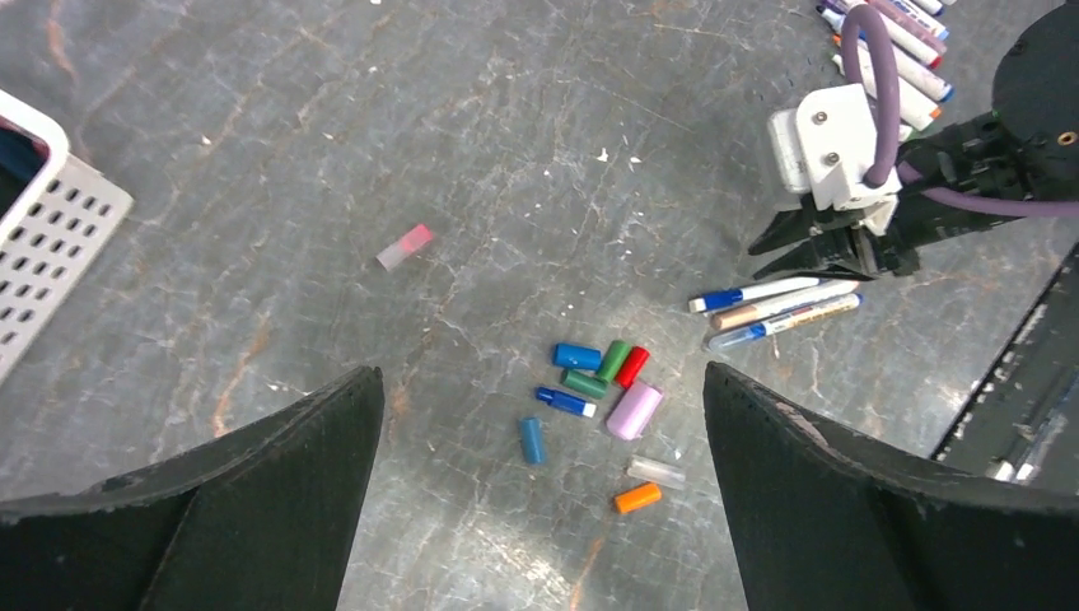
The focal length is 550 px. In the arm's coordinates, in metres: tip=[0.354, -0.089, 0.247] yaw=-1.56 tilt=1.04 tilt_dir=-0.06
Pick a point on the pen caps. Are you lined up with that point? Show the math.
Pen caps: at (599, 383)
Going straight down, the gripper lands at: (501, 385)
Error right in the image ≈ 0.069 m
Error up in the image ≈ 0.001 m
Image right, in the arm's axes = (cos(yaw), sin(yaw)) = (cos(-1.56), sin(-1.56)) = (0.011, -1.000)
Image up, in the arm's axes = (-sin(yaw), cos(yaw)) = (1.000, 0.011)
Move = error right × image right + error up × image up = 0.069 × (0.011, -1.000) + 0.001 × (1.000, 0.011) = (0.002, -0.069) m
Target = tip + move = (0.354, -0.089) + (0.002, -0.069) = (0.356, -0.158) m
Distance to move = √(0.002² + (-0.069)²) = 0.069 m
Lined up (within 0.02 m)? 0.069 ≥ 0.02, so no
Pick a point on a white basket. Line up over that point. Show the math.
White basket: at (59, 242)
Going straight down, the gripper lands at: (501, 385)
Error right in the image ≈ -0.253 m
Error up in the image ≈ 0.081 m
Image right, in the arm's axes = (cos(yaw), sin(yaw)) = (cos(-1.56), sin(-1.56)) = (0.011, -1.000)
Image up, in the arm's axes = (-sin(yaw), cos(yaw)) = (1.000, 0.011)
Move = error right × image right + error up × image up = -0.253 × (0.011, -1.000) + 0.081 × (1.000, 0.011) = (0.078, 0.254) m
Target = tip + move = (0.354, -0.089) + (0.078, 0.254) = (0.432, 0.165) m
Distance to move = √(0.078² + 0.254²) = 0.266 m
Lined up already (within 0.02 m)? 0.266 ≥ 0.02, so no
